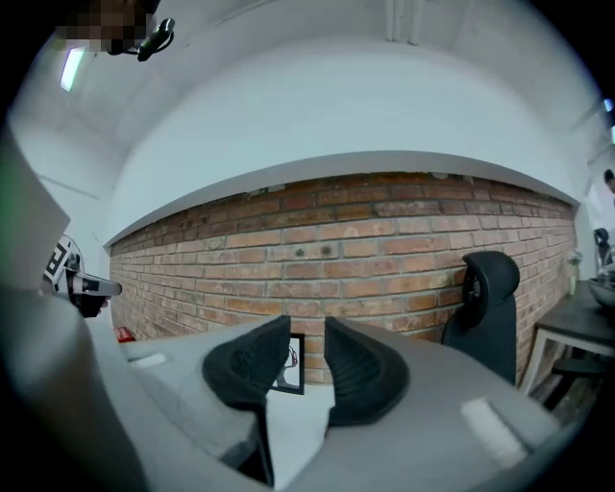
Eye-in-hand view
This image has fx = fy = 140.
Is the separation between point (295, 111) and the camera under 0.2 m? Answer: no
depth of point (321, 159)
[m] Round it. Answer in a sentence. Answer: From the viewpoint of this photo, point (321, 159) is 0.35 m away.
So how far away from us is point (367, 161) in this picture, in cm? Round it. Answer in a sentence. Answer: The distance between the lens and point (367, 161) is 36 cm.
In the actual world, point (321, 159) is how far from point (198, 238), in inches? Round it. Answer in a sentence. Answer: Point (321, 159) and point (198, 238) sit about 24 in from each other.
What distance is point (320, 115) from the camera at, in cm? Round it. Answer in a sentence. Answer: The depth of point (320, 115) is 36 cm.
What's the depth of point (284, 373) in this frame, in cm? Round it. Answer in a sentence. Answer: Relative to the camera, point (284, 373) sits at a depth of 37 cm.
